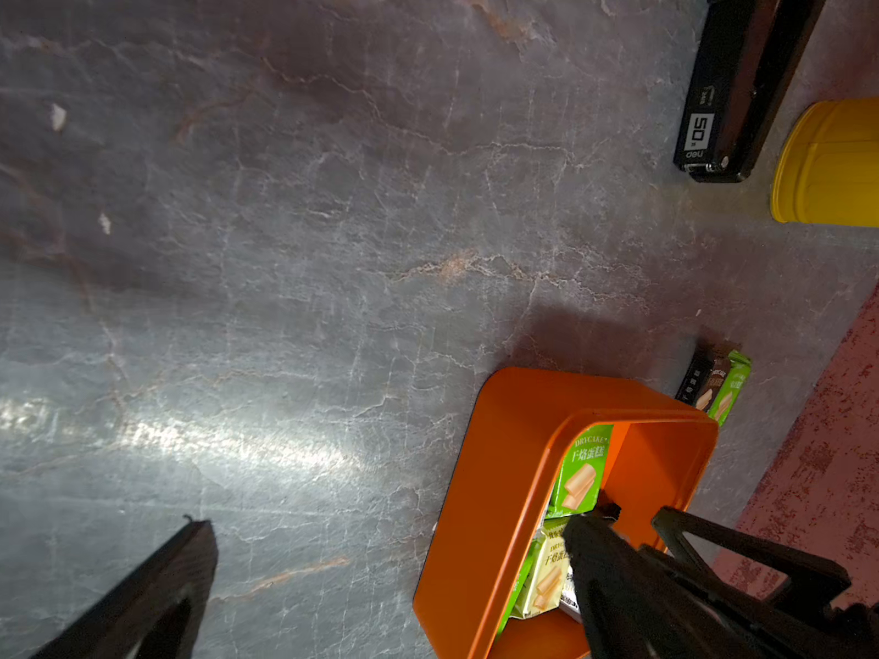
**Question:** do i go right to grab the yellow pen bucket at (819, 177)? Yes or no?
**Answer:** yes

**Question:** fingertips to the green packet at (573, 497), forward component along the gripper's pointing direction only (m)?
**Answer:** approx. 0.113 meters

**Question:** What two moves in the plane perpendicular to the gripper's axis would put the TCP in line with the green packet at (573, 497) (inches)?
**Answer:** right by 4.9 inches, down by 4.8 inches

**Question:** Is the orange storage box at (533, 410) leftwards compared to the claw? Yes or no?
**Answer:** no

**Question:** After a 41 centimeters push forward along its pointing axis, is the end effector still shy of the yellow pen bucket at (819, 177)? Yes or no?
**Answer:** no

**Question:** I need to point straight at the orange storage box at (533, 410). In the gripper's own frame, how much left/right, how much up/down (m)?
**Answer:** right by 0.075 meters, down by 0.037 meters

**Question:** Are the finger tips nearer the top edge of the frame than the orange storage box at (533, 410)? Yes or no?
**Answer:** no

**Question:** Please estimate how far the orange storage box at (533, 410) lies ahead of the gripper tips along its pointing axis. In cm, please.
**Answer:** approx. 9.4 centimeters

